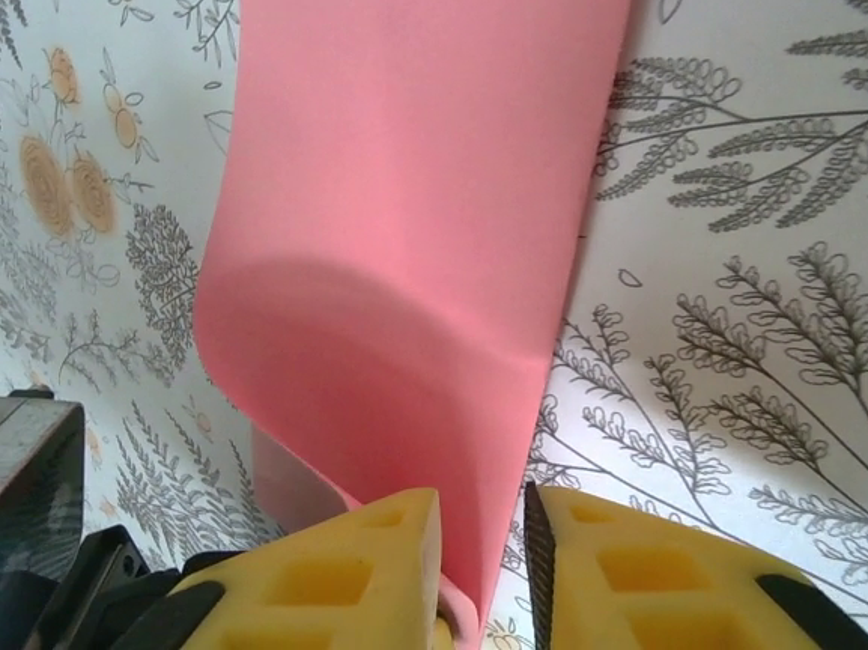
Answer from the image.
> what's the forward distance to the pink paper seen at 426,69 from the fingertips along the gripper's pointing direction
About 1.8 in, forward only.
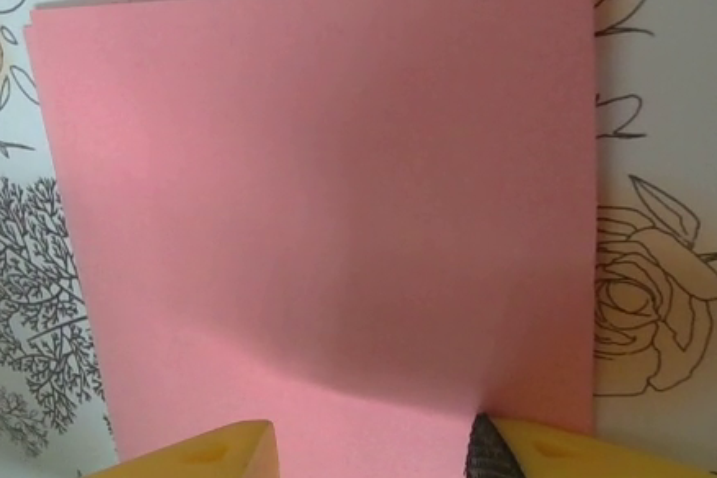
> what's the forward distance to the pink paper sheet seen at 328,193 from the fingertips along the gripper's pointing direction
About 0.6 in, forward only.
